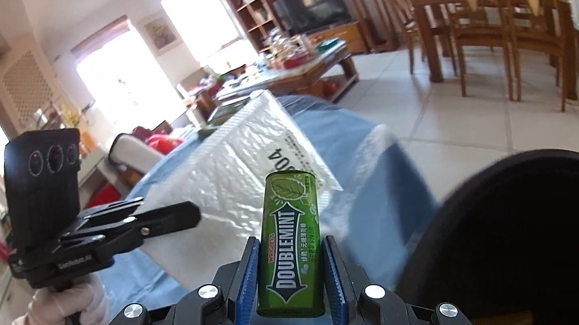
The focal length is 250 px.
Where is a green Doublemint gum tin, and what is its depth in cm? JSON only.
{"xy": [290, 239], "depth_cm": 11.3}
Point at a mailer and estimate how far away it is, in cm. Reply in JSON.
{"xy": [242, 175], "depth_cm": 16.1}
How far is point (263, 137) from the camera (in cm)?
17.4
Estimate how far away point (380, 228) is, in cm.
30.9
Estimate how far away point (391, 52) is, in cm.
269.5
